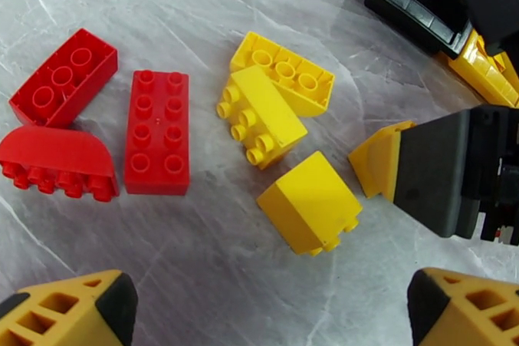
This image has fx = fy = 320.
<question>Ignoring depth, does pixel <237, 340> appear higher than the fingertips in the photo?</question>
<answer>No.</answer>
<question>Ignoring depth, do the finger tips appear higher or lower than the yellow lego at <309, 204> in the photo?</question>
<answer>The finger tips are lower in the photo.</answer>
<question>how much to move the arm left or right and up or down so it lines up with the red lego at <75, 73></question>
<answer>Jog 11.1 cm to the left and 4.5 cm up.</answer>
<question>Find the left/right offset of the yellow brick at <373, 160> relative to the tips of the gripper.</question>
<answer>My estimate is 5.5 cm to the right.</answer>
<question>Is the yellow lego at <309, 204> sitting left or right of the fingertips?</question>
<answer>Right for the yellow lego at <309, 204>.</answer>
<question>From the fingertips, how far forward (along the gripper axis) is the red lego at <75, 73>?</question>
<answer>It's 9.0 cm.</answer>
